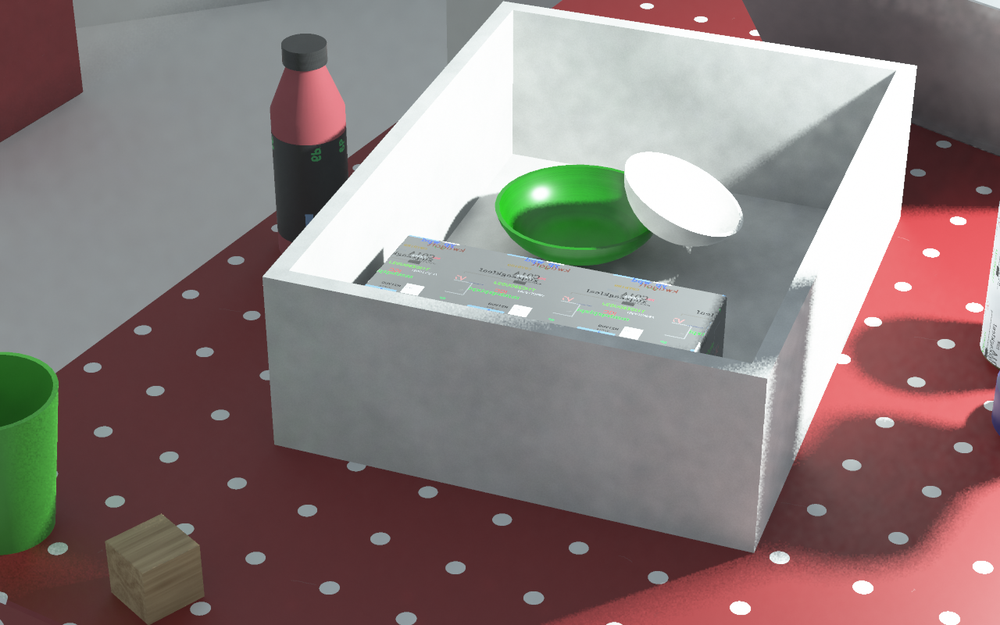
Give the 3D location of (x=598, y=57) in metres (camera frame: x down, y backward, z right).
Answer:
(-0.182, -1.580, 0.070)

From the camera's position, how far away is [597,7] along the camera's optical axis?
186.9 centimetres

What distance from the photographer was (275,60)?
12.236 ft

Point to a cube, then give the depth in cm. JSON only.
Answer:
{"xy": [155, 569], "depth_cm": 119.2}

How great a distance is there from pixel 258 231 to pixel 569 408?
388mm

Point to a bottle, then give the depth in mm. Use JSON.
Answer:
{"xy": [306, 136], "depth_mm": 1470}

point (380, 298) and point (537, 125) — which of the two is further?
point (537, 125)

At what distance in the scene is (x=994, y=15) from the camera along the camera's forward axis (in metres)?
1.469

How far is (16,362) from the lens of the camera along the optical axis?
1262 mm

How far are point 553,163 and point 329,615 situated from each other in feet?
1.707

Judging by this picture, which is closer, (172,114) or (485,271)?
(485,271)

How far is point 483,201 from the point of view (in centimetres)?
158.9

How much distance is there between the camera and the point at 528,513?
1.290 meters

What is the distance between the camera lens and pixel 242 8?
12.797 ft

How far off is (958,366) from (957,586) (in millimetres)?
220

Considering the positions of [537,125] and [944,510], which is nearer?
[944,510]

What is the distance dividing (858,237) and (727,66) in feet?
0.652

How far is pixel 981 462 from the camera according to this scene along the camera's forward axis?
52.40 inches

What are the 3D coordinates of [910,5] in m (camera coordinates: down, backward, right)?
(-0.212, -1.531, 0.283)
